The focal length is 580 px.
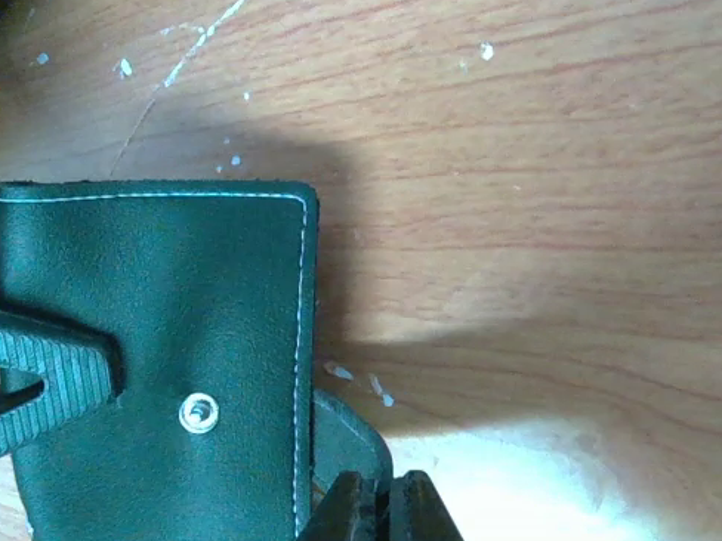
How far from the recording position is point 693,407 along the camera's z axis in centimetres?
10.0

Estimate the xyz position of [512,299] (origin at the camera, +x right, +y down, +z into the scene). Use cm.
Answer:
(3.1, 0.6, 11.8)

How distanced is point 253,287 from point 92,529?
0.231ft

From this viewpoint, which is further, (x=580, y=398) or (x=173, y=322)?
(x=173, y=322)

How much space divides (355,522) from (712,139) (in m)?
0.086

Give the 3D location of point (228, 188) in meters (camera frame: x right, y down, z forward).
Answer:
(-0.029, -0.018, 0.131)

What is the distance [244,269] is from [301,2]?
69mm

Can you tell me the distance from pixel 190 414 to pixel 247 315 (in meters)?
0.027

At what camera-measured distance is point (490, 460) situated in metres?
0.122

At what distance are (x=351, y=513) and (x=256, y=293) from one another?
65 millimetres

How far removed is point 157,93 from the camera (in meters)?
0.178

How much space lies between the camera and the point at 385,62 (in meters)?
0.133

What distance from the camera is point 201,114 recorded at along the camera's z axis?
0.168 m

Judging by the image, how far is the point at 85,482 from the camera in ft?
0.448

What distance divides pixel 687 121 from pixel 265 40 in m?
0.103

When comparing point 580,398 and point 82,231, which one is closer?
point 580,398

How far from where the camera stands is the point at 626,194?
0.106 meters

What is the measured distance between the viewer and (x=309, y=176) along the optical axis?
146 mm

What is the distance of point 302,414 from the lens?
127 mm

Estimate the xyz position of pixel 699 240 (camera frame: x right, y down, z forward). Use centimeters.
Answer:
(5.9, -0.5, 9.9)

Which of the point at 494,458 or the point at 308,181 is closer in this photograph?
the point at 494,458
